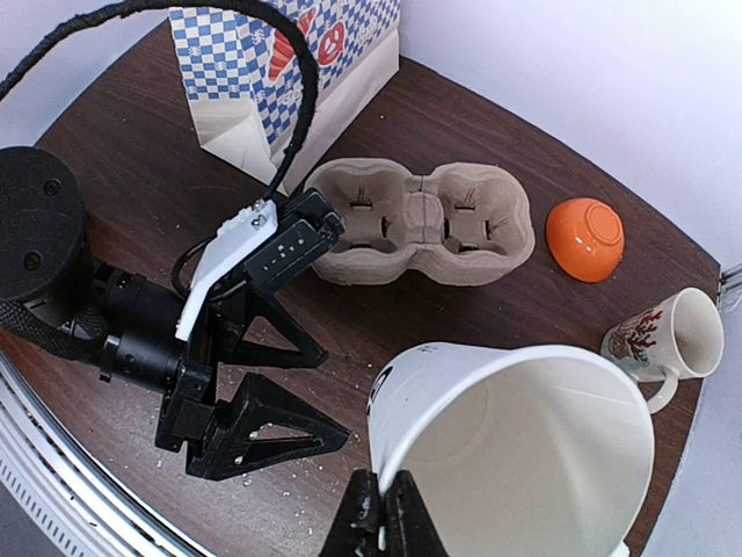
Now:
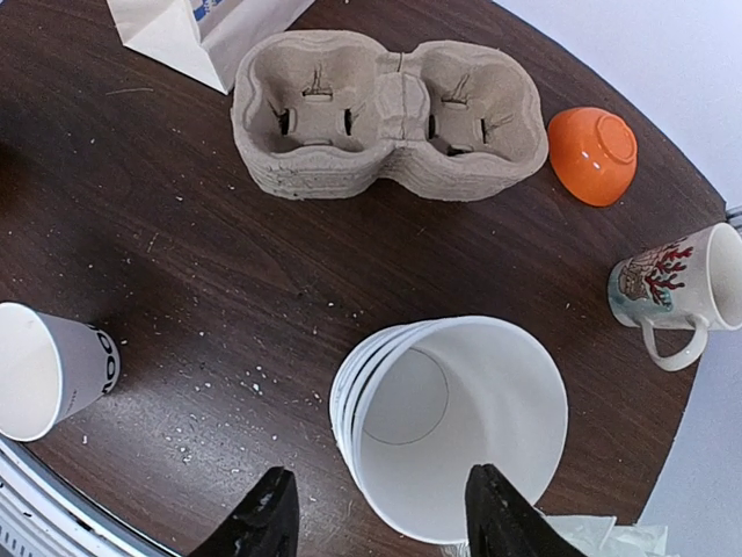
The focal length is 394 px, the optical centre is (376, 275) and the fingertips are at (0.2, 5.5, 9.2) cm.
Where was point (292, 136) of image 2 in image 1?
[343, 237]
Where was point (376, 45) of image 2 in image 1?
[404, 170]
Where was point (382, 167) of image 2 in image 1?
[409, 262]
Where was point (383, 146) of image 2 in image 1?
[409, 249]
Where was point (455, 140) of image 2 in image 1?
[464, 239]
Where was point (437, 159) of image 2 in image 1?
[448, 257]
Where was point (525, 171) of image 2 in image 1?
[515, 262]
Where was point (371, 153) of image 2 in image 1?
[401, 254]
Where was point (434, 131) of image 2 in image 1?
[448, 232]
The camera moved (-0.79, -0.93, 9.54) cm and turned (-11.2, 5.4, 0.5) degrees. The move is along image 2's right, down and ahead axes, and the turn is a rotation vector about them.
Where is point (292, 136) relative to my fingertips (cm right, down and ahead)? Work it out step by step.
In image 1: (343, 237)
Lens distortion: too large to triangulate
Estimated depth ≈ 26.2 cm
Right of the camera ≈ -5.9 cm
Down from the camera ≈ -9.8 cm
From the fingertips = (right, down, depth) − fingertips = (-5.9, -9.8, 26.2) − (0.2, 5.5, 9.2) = (-6.1, -15.3, 17.0) cm
If I closed now, would that point be between the fingertips? no
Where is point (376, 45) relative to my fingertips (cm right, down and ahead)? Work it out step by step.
In image 1: (404, 170)
Lens distortion: too large to triangulate
Estimated depth ≈ 23.4 cm
Right of the camera ≈ 0.0 cm
Down from the camera ≈ -15.4 cm
From the fingertips = (right, down, depth) − fingertips = (0.0, -15.4, 23.4) − (0.2, 5.5, 9.2) = (-0.2, -20.9, 14.2) cm
If I closed now, would that point be between the fingertips? no
